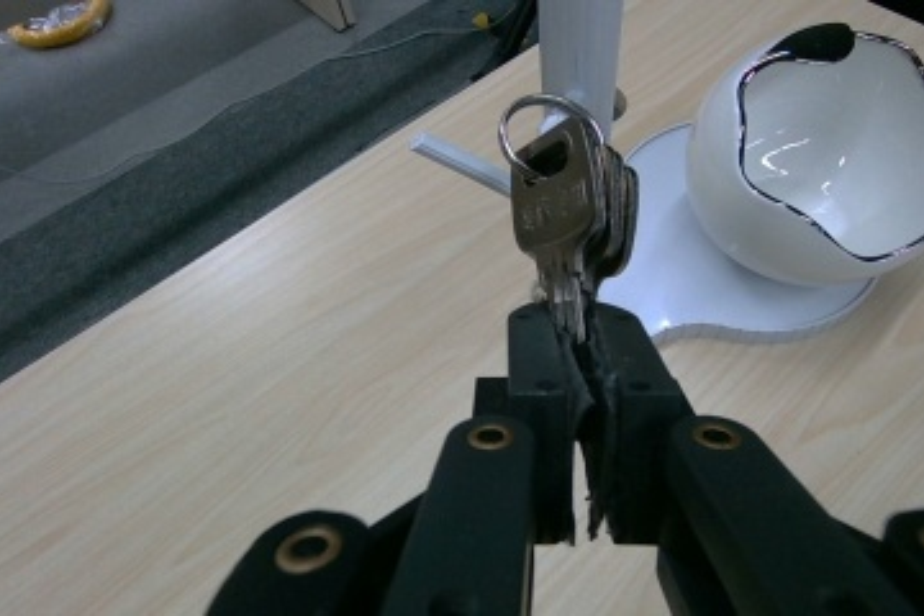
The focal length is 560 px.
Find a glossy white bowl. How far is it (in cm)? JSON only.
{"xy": [830, 147], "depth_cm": 32.5}
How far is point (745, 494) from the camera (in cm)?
6.2
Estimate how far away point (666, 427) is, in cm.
8.0
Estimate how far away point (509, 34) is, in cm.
150.7
